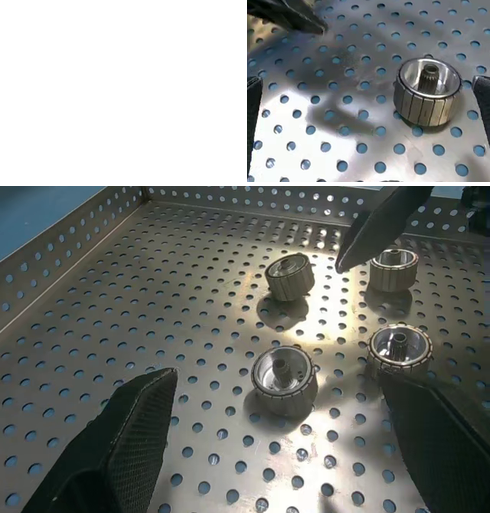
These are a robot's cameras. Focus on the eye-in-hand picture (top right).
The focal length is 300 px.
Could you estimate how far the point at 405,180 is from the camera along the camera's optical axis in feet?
0.580

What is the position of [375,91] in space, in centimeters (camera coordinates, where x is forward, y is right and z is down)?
(20.8, 0.4, 0.0)

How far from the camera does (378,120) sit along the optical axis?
196 mm

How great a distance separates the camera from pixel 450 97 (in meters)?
0.170

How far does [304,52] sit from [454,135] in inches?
4.71

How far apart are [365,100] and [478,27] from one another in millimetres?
102

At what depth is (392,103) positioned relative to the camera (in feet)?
0.662

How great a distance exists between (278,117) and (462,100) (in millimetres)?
119

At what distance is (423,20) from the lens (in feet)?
0.782

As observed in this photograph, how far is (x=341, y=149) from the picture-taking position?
0.188 meters

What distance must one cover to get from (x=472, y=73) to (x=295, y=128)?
12.1 cm

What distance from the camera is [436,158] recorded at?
0.597ft

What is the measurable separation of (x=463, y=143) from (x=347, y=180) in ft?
0.227

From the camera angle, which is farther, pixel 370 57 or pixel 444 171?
pixel 370 57

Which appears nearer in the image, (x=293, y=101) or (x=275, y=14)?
(x=275, y=14)

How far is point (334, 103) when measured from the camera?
0.671ft

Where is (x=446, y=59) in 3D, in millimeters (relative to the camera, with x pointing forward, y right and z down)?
(217, 53, -22)

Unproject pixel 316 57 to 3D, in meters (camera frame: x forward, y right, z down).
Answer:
(0.226, -0.039, -0.025)

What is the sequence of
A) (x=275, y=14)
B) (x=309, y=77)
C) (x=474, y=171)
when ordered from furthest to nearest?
(x=309, y=77) → (x=474, y=171) → (x=275, y=14)

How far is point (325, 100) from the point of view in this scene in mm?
206

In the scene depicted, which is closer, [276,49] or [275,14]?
[275,14]

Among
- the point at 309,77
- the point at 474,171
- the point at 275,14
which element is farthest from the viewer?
the point at 309,77

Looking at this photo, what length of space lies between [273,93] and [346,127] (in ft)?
0.195
